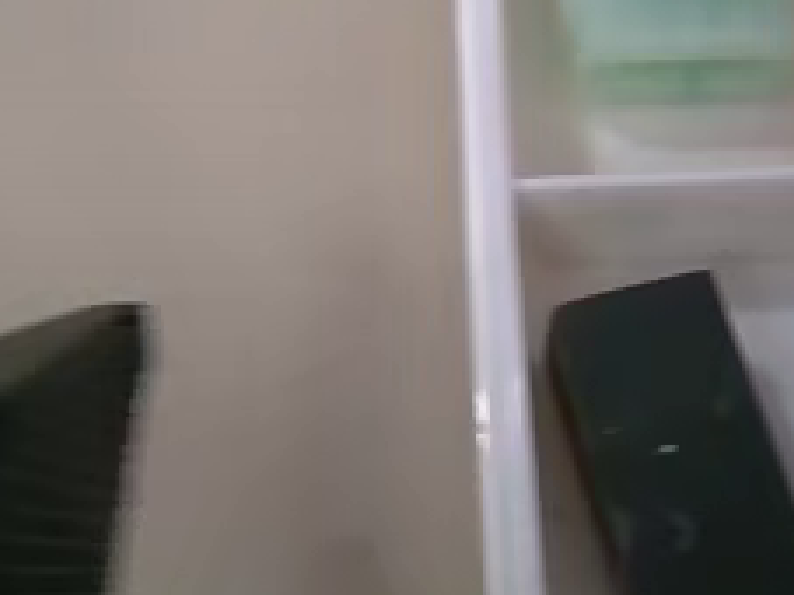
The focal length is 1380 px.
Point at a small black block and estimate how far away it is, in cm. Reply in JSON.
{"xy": [683, 477], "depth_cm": 11.7}
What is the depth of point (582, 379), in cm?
12.1
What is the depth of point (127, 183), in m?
0.144
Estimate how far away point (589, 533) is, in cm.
12.4
